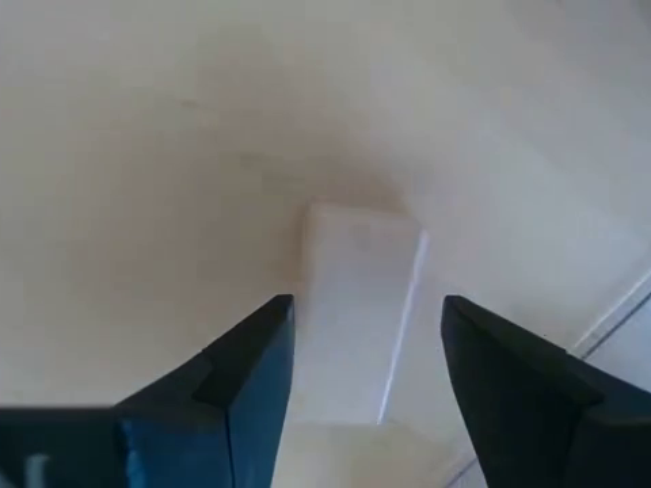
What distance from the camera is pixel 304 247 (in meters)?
0.131

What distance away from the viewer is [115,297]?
0.129 meters

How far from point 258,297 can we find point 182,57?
0.071m

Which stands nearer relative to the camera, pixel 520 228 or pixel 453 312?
pixel 453 312

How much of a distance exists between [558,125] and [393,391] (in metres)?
0.103

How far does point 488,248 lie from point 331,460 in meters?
0.095

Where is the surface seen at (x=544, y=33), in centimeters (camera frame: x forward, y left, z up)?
(12.5, -6.3, 6.1)

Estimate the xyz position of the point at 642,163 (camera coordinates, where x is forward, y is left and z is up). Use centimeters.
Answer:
(14.2, -10.4, 2.6)

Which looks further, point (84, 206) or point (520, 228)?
point (520, 228)

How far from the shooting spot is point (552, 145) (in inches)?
5.34

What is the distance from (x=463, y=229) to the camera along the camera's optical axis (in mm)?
140

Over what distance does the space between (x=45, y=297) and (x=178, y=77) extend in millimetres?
73

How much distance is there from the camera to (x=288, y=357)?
9.3 cm

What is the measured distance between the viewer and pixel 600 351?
0.166 metres

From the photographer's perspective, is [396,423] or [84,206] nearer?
[84,206]

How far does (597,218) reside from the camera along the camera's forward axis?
5.72 inches

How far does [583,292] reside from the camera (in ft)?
0.507

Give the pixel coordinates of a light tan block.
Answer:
(360, 315)
